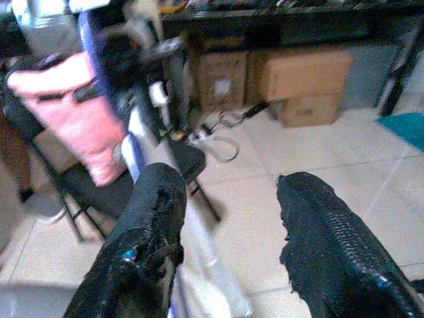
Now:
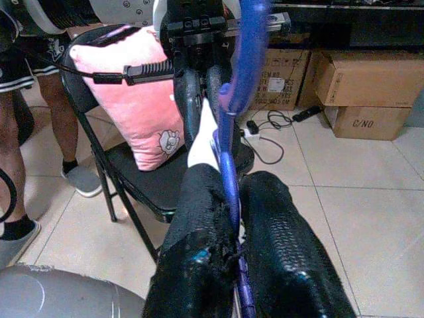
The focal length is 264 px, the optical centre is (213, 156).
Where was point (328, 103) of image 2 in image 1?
[270, 97]
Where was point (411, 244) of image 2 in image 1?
[355, 211]
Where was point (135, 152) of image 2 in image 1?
[91, 167]
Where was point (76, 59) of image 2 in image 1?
[15, 87]
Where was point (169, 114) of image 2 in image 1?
[118, 127]
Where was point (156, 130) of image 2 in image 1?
[109, 143]
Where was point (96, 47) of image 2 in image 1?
[34, 73]
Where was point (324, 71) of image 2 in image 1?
[263, 69]
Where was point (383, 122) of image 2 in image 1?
[321, 108]
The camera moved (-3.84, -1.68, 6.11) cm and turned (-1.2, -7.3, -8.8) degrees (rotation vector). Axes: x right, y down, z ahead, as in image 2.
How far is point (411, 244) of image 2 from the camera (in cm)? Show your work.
Match in image 1: (355, 211)
Lens distortion: small
Corrected for the turn = (355, 211) rotated by (1.2, 7.3, 8.8) degrees = (390, 235)
Shift in x = 390 - 411 = -21 px
Pixels from centre = 390 - 213 = 177 px
Depth = (focal length * move right - pixels from centre * move ahead) / shift = (264 * (-3.84) - 177 * 6.11) / (-21) = (-1013.76 - 1081.47) / (-21) = -2095.23 / (-21) = 99.8 cm
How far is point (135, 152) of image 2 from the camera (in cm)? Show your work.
Match in image 1: (91, 167)
Lens distortion: small
Corrected for the turn = (91, 167) rotated by (1.2, 7.3, 8.8) degrees = (130, 146)
Shift in y = 146 - 152 = -6 px, too small to triangulate
Estimated depth: about 77.4 cm
